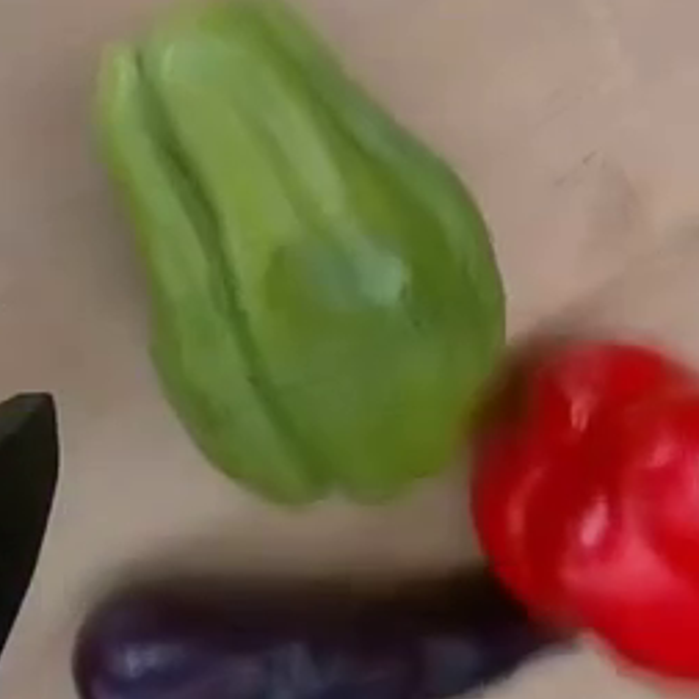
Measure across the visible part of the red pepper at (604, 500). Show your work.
Actual size ≈ 7.4 cm
Endpoints: (572, 347), (640, 671)
Size in the image = √((640 − 572)² + (671 − 347)²) = 331 px
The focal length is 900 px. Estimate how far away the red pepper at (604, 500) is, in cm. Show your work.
Depth = focal length × actual size ÷ size in the image = 900 × 7.4 ÷ 331 = 20.1 cm
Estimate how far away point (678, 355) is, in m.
0.259
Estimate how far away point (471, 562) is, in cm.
27.1
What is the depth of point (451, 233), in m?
0.160
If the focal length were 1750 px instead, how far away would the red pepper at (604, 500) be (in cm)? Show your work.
Depth = focal length × actual size ÷ size in the image = 1750 × 7.4 ÷ 331 = 39.1 cm
